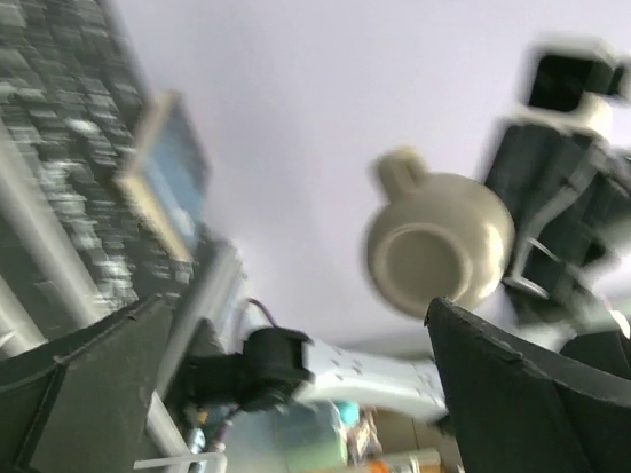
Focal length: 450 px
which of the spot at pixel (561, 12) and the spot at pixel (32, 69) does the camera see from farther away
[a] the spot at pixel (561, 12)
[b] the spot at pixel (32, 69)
a
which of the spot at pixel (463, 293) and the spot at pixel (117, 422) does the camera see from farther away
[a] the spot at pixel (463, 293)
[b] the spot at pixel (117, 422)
a
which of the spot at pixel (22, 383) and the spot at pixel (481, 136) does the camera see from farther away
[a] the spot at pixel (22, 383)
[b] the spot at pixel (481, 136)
b
